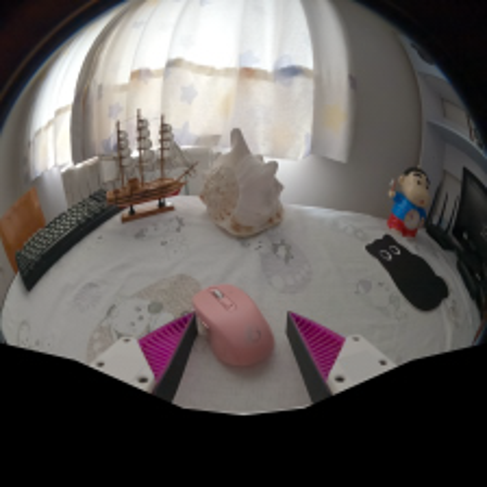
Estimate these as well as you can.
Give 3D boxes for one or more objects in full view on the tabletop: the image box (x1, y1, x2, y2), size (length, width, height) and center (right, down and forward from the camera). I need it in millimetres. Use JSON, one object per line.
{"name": "pink computer mouse", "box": [193, 285, 274, 365], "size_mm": [88, 58, 35], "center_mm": [-11, 87, 182]}

